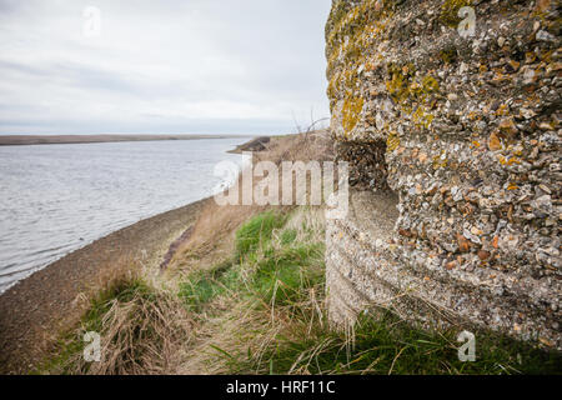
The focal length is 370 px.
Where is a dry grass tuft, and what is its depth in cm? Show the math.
Pixel: (129, 331)
Edge pixels: (46, 368), (185, 310)
Span in pixels = √((185 − 46)² + (368 − 310)²) = 151 px
Actual span ≈ 75.0 cm
Distance from the camera = focal length × actual span / span in pixels = 370 × 75.0 / 151 = 183.8 cm
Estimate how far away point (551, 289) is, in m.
0.754
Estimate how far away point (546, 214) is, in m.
0.759
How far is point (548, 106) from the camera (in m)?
0.750
